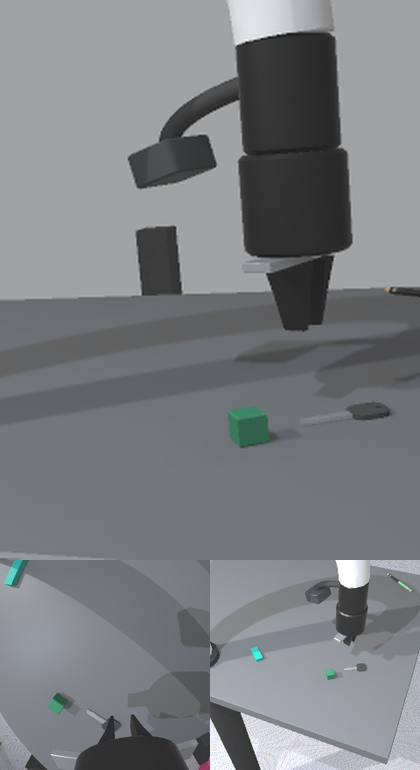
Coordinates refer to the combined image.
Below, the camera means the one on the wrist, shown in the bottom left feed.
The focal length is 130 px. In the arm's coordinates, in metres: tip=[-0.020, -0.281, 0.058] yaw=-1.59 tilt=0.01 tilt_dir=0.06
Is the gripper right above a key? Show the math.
Key: at (103, 720)
Spot straight below the gripper: (118, 697)
Offset right in the image ~ -0.021 m
Offset up in the image ~ -0.036 m
Image right, in the arm's axes = (cos(yaw), sin(yaw)) = (cos(-1.59), sin(-1.59)) = (-0.019, -1.000)
Image up, in the arm's axes = (-sin(yaw), cos(yaw)) = (1.000, -0.019)
Move = offset right * image right + offset up * image up = -0.021 * (-0.019, -1.000) + (-0.036) * (1.000, -0.019) = (-0.036, 0.022) m
Target = tip + move = (-0.020, -0.281) + (-0.036, 0.022) = (-0.056, -0.259) m
Distance to move = sqrt((-0.036)**2 + 0.022**2) = 0.042 m
Lined up (within 0.02 m)? 0.042 >= 0.02, so no
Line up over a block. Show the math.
Block: at (57, 703)
Spot straight below the gripper: (118, 697)
Offset right in the image ~ -0.077 m
Offset up in the image ~ 0.001 m
Image right, in the arm's axes = (cos(yaw), sin(yaw)) = (cos(-1.59), sin(-1.59)) = (-0.019, -1.000)
Image up, in the arm's axes = (-sin(yaw), cos(yaw)) = (1.000, -0.019)
Move = offset right * image right + offset up * image up = -0.077 * (-0.019, -1.000) + 0.001 * (1.000, -0.019) = (0.002, 0.077) m
Target = tip + move = (-0.020, -0.281) + (0.002, 0.077) = (-0.018, -0.204) m
Distance to move = sqrt(0.002**2 + 0.077**2) = 0.077 m
Lined up before the move (within 0.02 m)? 0.077 >= 0.02, so no
